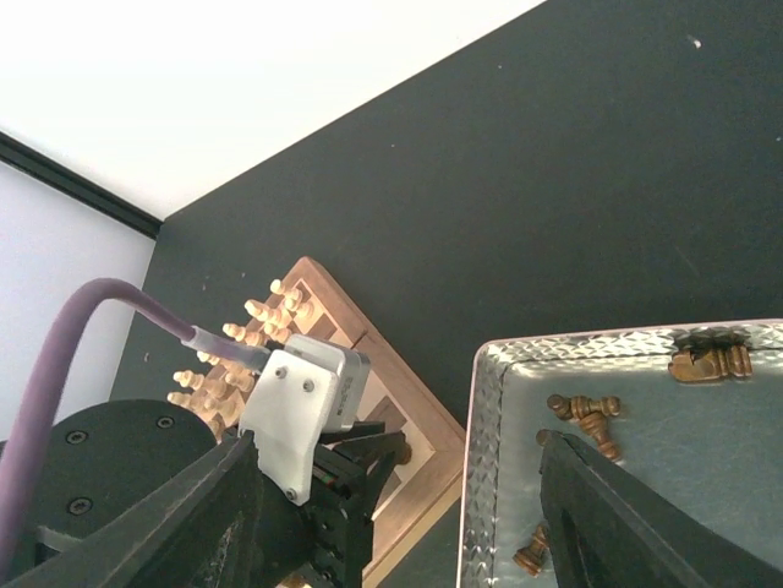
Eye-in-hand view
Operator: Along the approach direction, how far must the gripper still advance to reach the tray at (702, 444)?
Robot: About 129 millimetres along the axis.
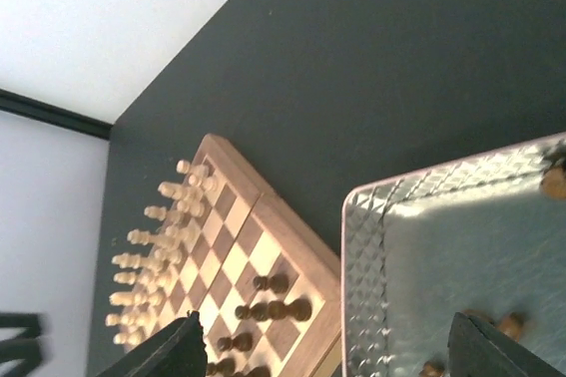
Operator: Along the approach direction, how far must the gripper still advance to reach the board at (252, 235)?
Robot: About 228 millimetres along the axis.
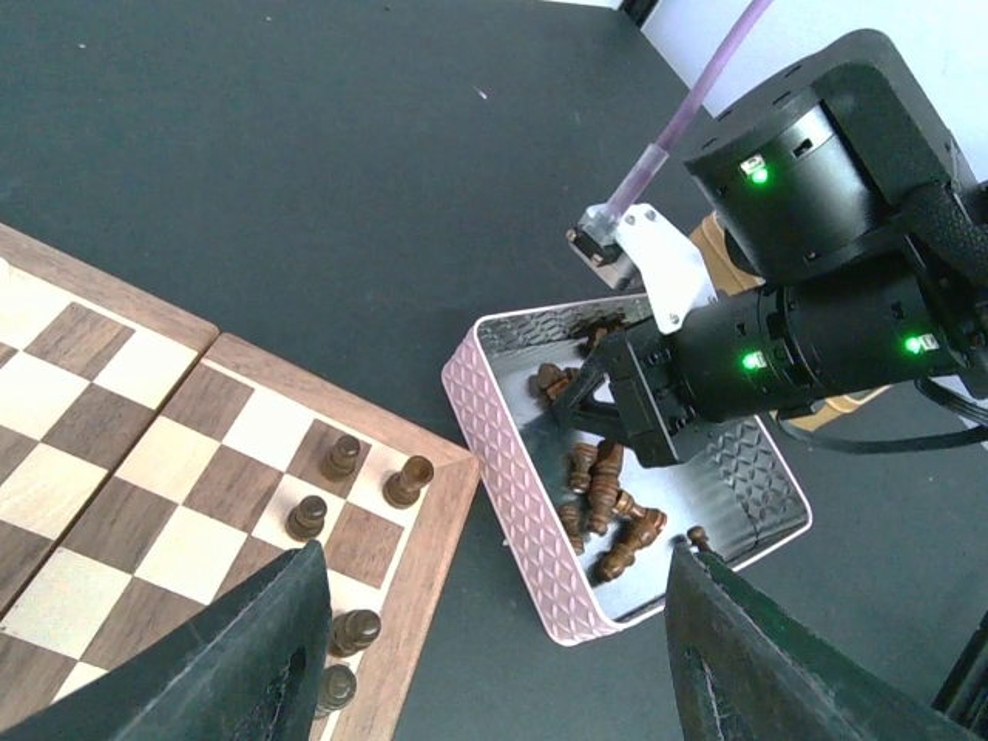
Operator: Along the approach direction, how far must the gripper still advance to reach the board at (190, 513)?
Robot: About 121 millimetres along the axis.
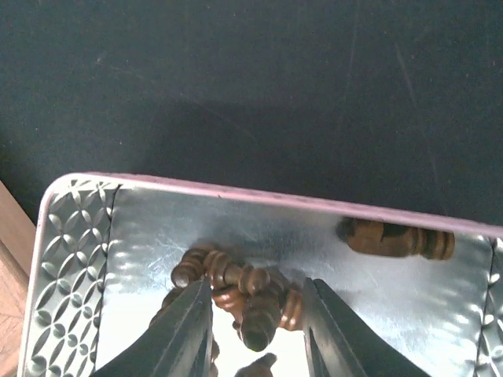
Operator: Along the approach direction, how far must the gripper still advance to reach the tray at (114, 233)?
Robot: About 49 millimetres along the axis.
